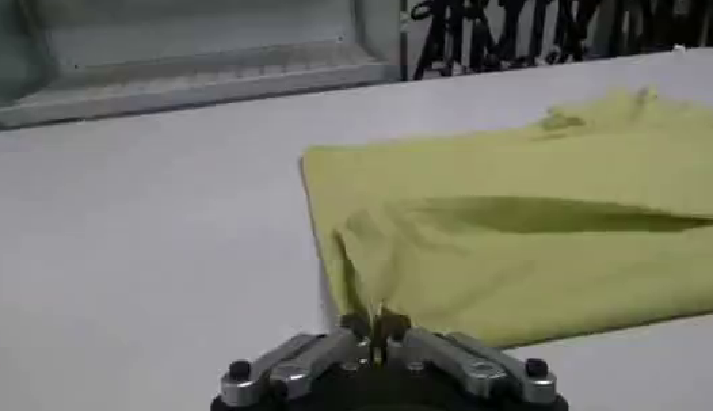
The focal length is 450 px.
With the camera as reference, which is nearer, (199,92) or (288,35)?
(199,92)

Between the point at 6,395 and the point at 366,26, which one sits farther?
the point at 366,26

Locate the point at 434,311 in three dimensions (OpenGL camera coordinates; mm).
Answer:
(41, -56, -237)

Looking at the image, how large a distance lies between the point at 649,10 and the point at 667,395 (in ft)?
5.034

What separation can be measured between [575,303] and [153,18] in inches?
54.69

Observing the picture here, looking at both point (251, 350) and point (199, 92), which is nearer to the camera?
point (251, 350)

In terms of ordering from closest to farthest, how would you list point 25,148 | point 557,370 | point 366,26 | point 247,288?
point 557,370 → point 247,288 → point 25,148 → point 366,26

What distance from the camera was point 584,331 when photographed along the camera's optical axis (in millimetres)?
237

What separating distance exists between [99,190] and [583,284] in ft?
1.375

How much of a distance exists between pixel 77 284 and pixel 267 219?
0.456 ft

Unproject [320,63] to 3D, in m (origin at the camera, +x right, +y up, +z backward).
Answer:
(-0.096, 0.374, -1.181)

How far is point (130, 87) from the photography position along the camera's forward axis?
3.546ft

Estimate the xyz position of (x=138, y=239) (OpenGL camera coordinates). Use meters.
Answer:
(-0.169, -0.026, -0.342)

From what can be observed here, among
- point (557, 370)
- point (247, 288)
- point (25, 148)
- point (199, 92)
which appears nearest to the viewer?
point (557, 370)

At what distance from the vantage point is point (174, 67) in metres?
1.231

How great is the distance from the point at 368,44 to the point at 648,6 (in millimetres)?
863

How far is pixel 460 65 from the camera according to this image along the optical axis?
4.023ft

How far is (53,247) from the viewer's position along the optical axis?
13.38 inches

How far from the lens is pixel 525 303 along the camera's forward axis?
9.61 inches

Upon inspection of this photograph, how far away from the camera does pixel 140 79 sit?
114.0cm

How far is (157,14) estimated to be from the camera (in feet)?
4.202

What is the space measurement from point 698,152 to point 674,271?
202 mm

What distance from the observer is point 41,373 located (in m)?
0.228
